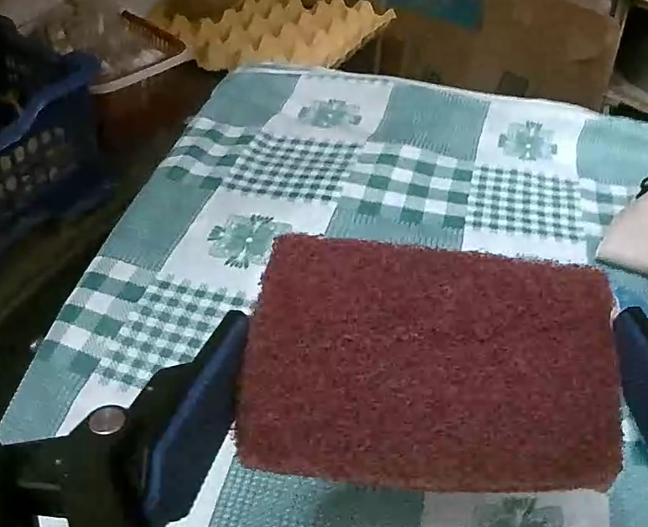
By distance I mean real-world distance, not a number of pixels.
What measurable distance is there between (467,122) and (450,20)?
39.2 centimetres

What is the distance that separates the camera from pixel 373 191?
32.8 cm

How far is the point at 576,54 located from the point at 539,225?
0.439 metres

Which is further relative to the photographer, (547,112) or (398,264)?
(547,112)

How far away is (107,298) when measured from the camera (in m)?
0.262

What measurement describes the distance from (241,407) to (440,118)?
1.108 feet

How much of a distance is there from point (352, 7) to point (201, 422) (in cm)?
76.2

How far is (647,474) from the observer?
0.617 feet

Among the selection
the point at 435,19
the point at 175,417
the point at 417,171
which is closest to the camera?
the point at 175,417

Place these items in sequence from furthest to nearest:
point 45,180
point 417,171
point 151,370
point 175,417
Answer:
point 45,180, point 417,171, point 151,370, point 175,417

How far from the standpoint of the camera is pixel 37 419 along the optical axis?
208 mm

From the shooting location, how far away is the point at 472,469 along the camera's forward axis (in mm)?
91

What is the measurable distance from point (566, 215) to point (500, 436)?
10.42 inches

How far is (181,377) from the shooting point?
90 millimetres

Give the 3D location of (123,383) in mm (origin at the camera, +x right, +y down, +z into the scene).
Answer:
(-95, 58, 227)

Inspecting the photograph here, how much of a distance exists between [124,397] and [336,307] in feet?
0.525

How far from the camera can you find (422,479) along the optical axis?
9.1 centimetres

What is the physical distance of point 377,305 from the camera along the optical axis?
4.17 inches

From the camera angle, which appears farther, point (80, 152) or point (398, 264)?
point (80, 152)

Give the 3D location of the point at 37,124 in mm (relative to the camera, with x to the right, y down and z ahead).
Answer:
(-220, -91, 336)

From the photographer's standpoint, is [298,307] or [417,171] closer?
[298,307]

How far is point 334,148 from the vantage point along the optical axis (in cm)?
35.8

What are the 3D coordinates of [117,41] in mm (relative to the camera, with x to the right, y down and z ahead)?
(-211, -203, 446)
